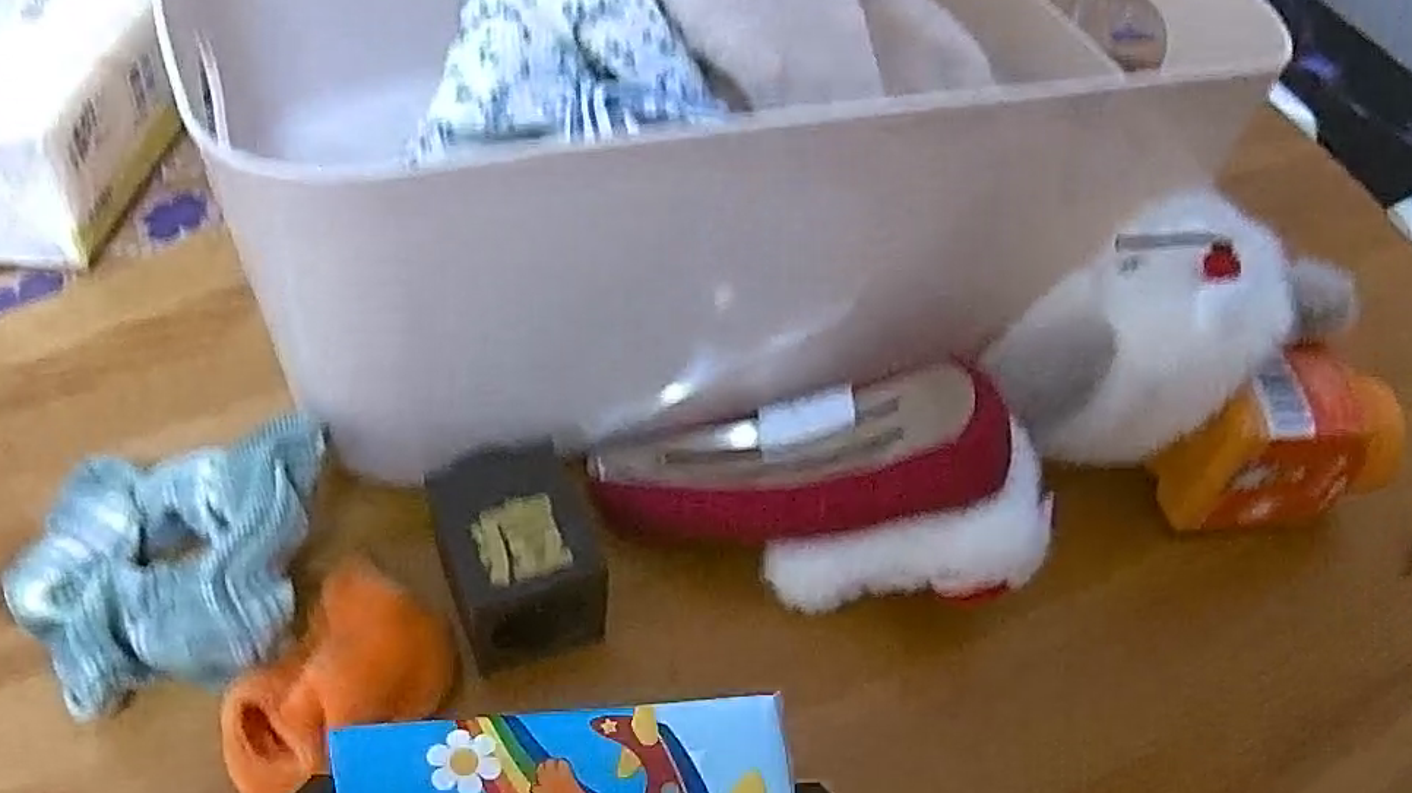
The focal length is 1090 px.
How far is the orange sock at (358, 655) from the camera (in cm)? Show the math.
Physical span: about 5.7 cm
Edge pixels: (220, 736), (435, 611)
Span in pixels = sqrt((435 - 220)^2 + (736 - 611)^2) = 249 px
Distance = focal length * physical span / span in pixels = 1090 * 5.7 / 249 = 25.0 cm
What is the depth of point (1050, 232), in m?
0.240
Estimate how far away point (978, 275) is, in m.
0.243
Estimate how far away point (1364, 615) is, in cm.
27.5
